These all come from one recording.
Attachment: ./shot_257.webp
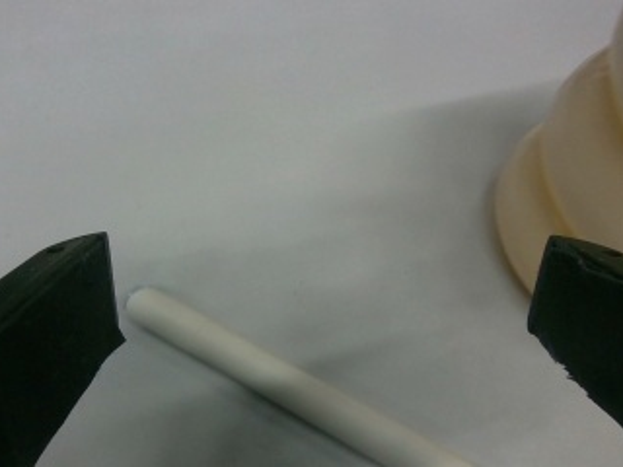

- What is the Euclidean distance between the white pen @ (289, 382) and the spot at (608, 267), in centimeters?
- about 9.5 centimetres
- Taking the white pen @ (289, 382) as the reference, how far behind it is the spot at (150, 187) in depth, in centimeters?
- about 3.4 centimetres
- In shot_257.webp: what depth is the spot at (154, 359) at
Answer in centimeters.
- about 14.0 centimetres
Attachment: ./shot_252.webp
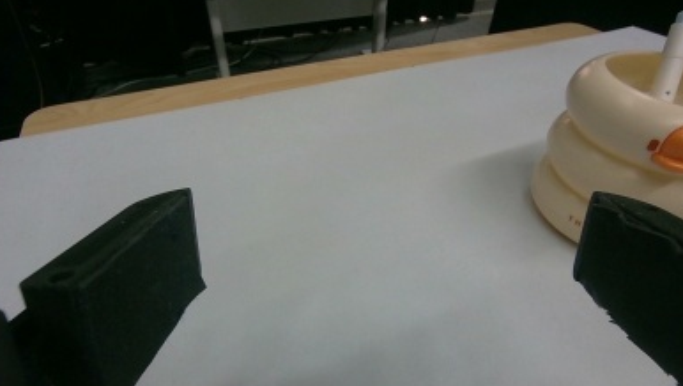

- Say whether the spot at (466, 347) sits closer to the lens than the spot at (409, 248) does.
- yes
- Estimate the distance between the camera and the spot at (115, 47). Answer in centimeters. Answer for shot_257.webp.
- about 21.0 centimetres
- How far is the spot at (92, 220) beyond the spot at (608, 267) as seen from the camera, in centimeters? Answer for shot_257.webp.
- about 8.6 centimetres
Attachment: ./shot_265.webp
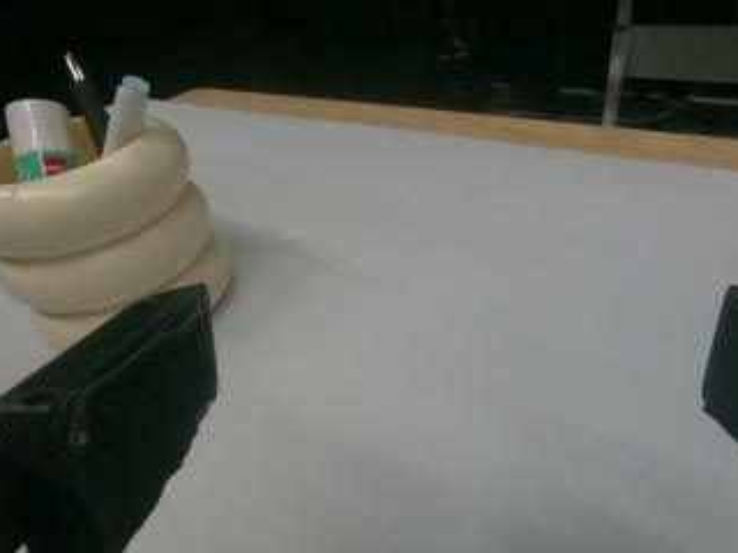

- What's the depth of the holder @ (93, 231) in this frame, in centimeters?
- about 22.0 centimetres
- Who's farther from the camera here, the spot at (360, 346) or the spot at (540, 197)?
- the spot at (540, 197)
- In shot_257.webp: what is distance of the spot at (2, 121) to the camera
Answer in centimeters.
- about 18.3 centimetres
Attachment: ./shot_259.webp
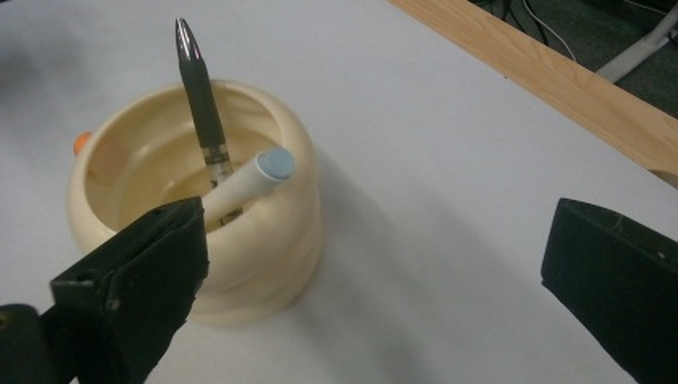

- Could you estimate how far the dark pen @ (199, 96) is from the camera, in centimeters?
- about 15.1 centimetres
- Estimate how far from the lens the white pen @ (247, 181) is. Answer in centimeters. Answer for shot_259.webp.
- about 12.4 centimetres
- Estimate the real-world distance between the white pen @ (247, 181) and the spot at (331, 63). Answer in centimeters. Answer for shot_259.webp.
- about 22.1 centimetres
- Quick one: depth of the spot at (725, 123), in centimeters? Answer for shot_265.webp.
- about 161.5 centimetres
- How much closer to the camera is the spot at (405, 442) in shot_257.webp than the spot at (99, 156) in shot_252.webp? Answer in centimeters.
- 17.1 centimetres
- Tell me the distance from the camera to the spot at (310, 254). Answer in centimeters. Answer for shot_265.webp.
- about 31.6 centimetres
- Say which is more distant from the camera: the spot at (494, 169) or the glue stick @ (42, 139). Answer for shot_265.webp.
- the spot at (494, 169)
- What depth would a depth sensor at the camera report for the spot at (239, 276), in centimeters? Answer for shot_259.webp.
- about 13.2 centimetres
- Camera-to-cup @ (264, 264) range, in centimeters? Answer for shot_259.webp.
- about 13.7 centimetres
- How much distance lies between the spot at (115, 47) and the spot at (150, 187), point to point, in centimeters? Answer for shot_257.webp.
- about 9.2 centimetres
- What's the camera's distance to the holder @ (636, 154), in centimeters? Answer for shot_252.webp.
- about 18.8 centimetres
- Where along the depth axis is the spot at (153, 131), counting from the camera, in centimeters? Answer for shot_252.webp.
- about 33.3 centimetres
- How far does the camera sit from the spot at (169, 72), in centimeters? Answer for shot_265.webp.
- about 108.9 centimetres
